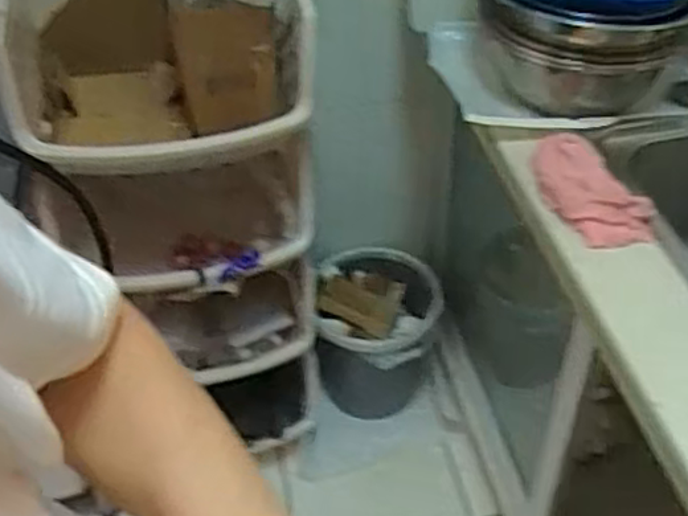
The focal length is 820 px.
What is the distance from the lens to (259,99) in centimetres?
103.3

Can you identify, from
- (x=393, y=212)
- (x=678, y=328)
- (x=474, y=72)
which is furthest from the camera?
(x=393, y=212)

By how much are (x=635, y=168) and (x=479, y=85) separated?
0.229 metres

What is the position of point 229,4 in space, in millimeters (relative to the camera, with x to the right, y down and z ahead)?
(-133, -296, 966)

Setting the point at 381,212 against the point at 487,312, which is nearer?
the point at 487,312

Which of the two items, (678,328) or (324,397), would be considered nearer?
(678,328)

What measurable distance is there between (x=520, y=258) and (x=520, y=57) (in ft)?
2.264

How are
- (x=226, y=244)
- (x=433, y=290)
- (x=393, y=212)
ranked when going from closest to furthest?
(x=226, y=244), (x=433, y=290), (x=393, y=212)

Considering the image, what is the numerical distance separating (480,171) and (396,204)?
21.9 centimetres

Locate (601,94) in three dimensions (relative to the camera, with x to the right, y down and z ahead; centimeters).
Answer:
(30.3, -19.3, 95.0)

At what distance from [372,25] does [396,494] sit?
2.729ft

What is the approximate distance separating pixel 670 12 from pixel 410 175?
28.97 inches

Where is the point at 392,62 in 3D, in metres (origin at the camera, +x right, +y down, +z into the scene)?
(0.077, -0.309, 1.295)

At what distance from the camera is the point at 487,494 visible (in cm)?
142.3

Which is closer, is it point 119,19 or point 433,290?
point 119,19

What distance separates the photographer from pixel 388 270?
1566 mm

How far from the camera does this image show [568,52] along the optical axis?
0.917 m

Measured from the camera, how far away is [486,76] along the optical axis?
1.063 m

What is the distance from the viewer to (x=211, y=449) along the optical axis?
0.378 meters

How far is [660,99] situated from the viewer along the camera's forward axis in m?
0.964

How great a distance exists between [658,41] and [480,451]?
0.820 meters

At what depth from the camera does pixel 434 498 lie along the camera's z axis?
1.471 meters

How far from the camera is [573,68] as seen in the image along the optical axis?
922 mm
